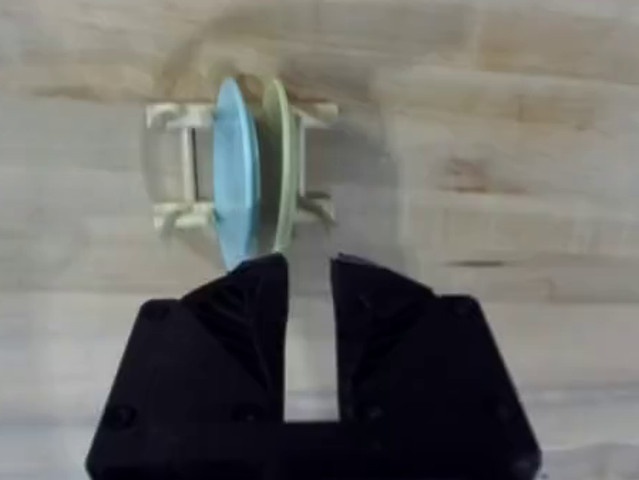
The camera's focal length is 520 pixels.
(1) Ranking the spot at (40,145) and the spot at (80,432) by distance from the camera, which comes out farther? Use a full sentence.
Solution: Between the spot at (40,145) and the spot at (80,432), the one lying at greater depth is the spot at (80,432).
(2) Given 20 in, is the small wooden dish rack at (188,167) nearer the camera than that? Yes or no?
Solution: Yes
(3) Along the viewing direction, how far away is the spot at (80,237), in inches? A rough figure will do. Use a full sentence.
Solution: The camera's distance to the spot at (80,237) comes out to 14 in.
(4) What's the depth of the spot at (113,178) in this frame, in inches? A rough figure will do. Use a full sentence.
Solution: From the lens, the spot at (113,178) is about 14 in away.
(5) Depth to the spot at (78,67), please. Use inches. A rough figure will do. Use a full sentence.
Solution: The camera's distance to the spot at (78,67) comes out to 13 in.
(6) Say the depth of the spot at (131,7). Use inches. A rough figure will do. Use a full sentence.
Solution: The range from the camera to the spot at (131,7) is 13 in.
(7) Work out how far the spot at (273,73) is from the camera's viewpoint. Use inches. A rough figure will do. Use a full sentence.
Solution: The camera sees the spot at (273,73) at a depth of 14 in.
